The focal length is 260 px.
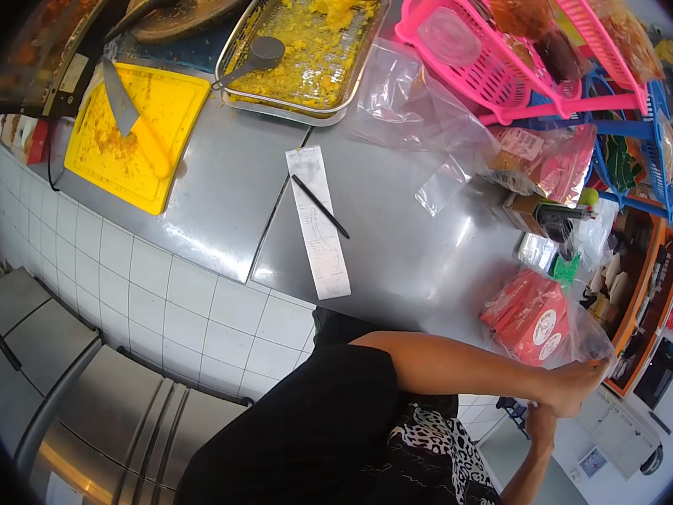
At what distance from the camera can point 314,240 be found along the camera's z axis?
0.421 m

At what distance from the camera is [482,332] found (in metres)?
0.544

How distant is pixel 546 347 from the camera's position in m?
0.445

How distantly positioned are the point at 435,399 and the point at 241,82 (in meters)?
0.565

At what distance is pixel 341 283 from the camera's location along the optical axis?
16.87 inches

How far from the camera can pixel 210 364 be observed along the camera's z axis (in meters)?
1.533

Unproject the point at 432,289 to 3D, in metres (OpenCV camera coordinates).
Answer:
(0.194, 0.076, 0.494)

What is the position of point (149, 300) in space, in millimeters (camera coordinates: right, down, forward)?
(-1215, 308, 1330)

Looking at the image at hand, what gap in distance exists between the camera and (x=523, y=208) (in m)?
0.396

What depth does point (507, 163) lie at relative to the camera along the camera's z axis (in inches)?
13.37

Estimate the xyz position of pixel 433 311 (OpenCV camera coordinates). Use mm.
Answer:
(205, 127, 511)

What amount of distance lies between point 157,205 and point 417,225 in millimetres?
467

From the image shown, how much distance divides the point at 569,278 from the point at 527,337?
0.338 m

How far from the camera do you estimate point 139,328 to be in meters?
1.395

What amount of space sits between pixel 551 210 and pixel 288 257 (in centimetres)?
47.6

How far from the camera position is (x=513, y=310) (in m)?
0.449

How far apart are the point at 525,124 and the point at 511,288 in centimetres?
36.7

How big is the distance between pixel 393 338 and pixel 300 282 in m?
0.207
